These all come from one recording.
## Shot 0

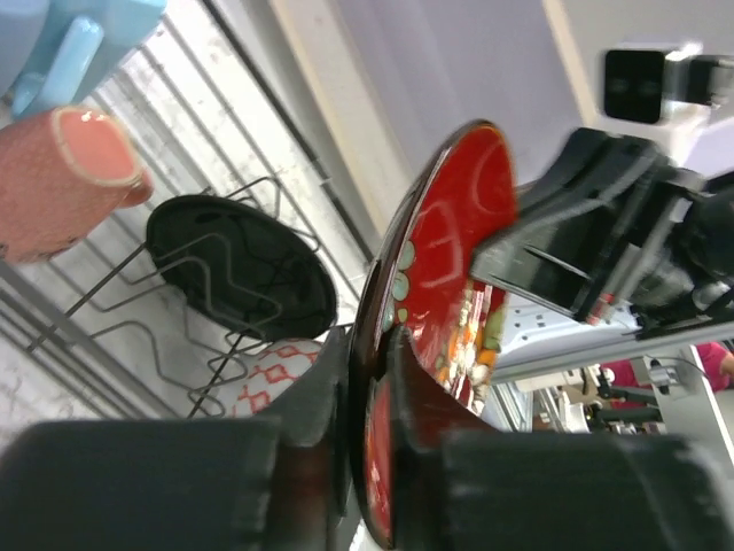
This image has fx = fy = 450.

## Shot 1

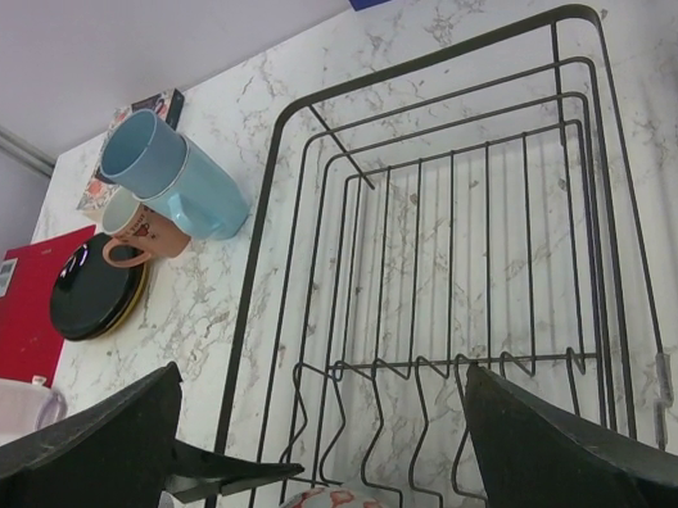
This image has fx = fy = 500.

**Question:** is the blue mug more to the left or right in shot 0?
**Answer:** Left.

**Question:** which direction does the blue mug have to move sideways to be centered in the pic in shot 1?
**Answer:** Right.

